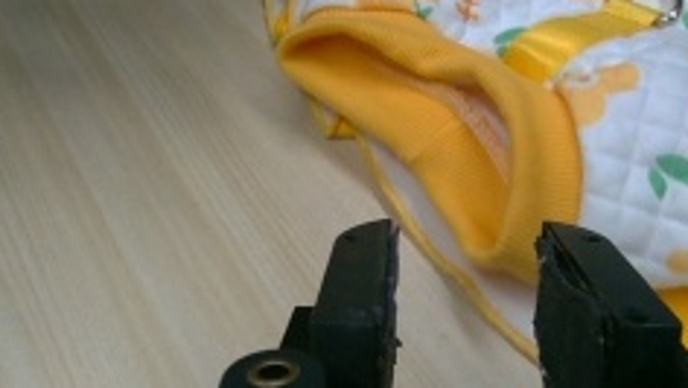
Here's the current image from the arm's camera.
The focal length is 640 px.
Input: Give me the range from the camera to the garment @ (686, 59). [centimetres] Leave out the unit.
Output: 17.2
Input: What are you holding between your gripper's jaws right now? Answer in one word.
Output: Nothing
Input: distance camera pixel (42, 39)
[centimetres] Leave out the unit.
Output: 27.1
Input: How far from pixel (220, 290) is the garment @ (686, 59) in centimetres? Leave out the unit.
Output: 15.1
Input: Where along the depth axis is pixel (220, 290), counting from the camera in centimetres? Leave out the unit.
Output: 19.3
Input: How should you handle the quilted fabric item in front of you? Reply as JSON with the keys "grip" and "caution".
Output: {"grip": "pinch a fold of the fabric gently", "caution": "avoid snagging the cord or strap"}
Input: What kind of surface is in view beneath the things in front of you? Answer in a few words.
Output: A light wood-grain surface
